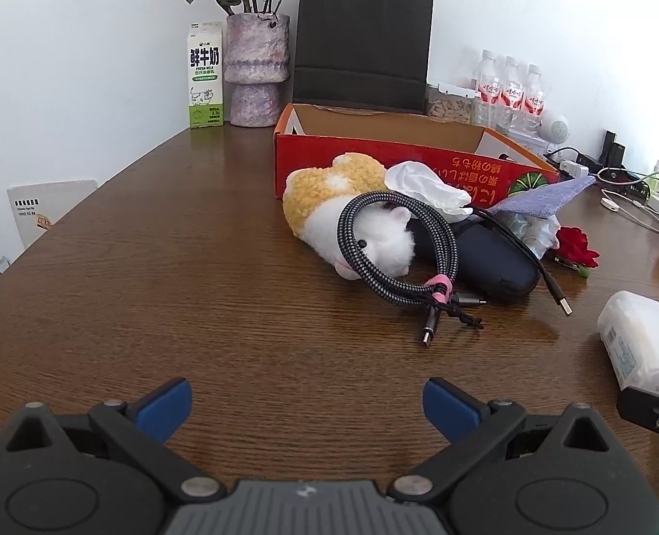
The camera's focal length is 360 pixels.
Is it the case that pixel column 60, row 403 lies farther from the camera than pixel column 504, row 410? True or false?

True

What's the z-distance of pixel column 529, row 448 from the camera (centimetres)? Roughly is fine. Don't use digits.

Eight centimetres

Find the real distance, not the image one, between pixel column 60, row 403 and pixel column 529, row 448. Report lengths in centimetres. Roughly is fine. Don't use digits.

Twenty-two centimetres

Depth check: is pixel column 371, row 434 in front of pixel column 480, row 171 from the camera's point of view? True or false?

True

Is pixel column 584, row 253 at less than 70 centimetres from the camera? True or false?

True

Quick one: depth of pixel column 82, row 307 (centimetres)? Roughly is fine. Don't use digits.

Twenty-two centimetres

